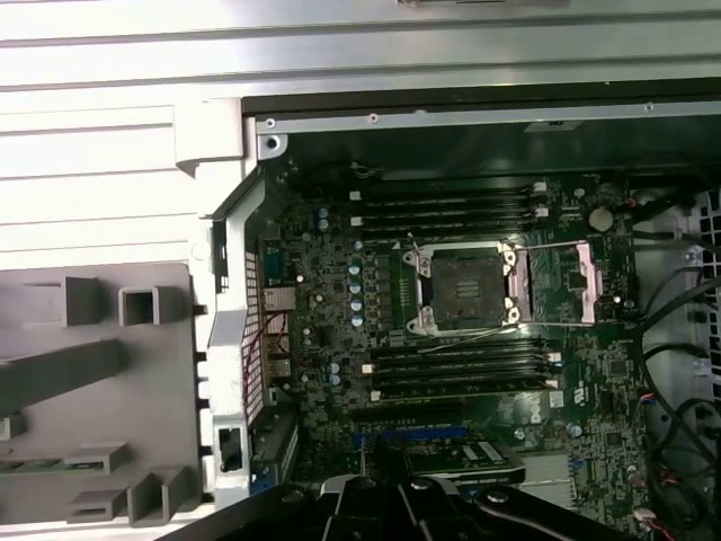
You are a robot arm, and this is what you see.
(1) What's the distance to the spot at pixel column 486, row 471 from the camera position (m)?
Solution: That's 0.290 meters.
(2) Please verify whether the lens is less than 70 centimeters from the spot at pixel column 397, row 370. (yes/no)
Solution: Yes.
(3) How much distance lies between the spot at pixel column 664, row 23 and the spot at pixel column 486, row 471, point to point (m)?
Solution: Just about 0.407 meters.
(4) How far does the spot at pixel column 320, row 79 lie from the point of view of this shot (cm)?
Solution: About 38.5 centimeters.
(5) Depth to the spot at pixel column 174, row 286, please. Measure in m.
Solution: It's 0.374 meters away.
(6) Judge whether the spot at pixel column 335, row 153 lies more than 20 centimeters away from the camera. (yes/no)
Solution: Yes.
